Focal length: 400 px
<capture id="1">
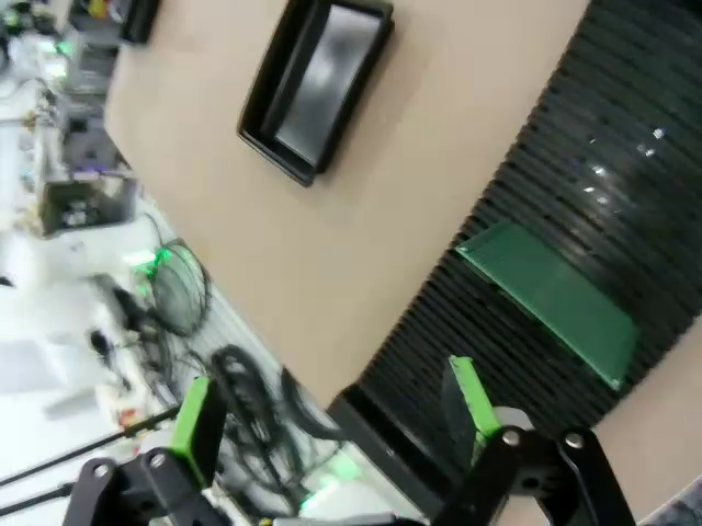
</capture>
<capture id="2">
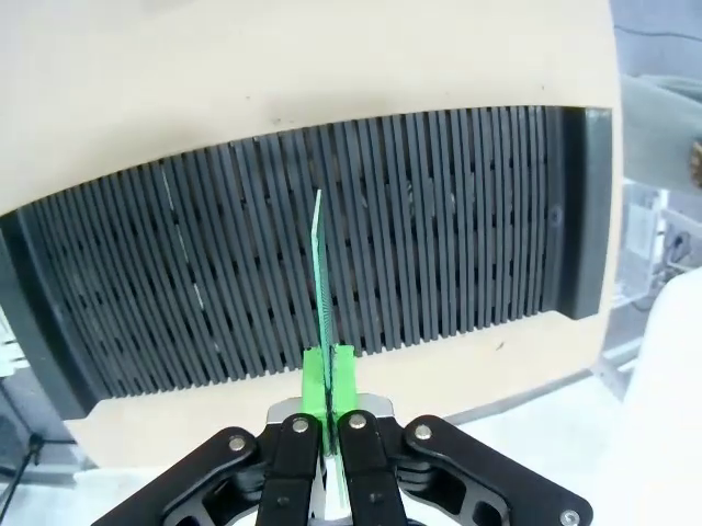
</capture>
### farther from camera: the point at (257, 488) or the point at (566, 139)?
the point at (566, 139)

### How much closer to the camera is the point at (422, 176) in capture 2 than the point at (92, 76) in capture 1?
152.5 cm

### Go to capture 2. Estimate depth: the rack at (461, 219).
27.4 cm

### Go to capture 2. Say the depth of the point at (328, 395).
12.2 cm

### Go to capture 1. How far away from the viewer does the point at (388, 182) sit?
34.8 cm

